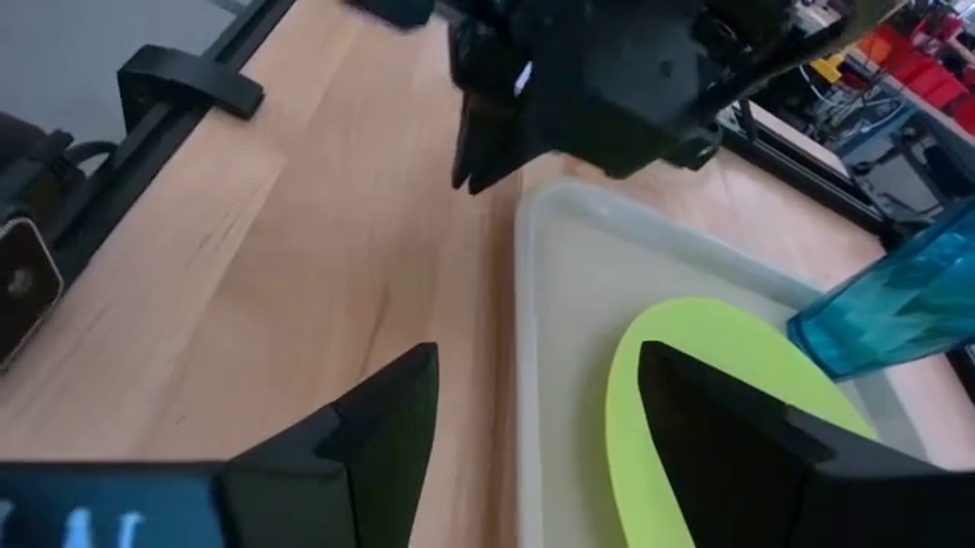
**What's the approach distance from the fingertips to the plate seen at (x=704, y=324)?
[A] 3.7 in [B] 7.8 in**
[B]

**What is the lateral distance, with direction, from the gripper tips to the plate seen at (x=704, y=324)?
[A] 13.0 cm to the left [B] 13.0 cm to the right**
[B]

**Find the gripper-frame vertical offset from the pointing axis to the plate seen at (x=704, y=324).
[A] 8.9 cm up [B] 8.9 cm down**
[B]

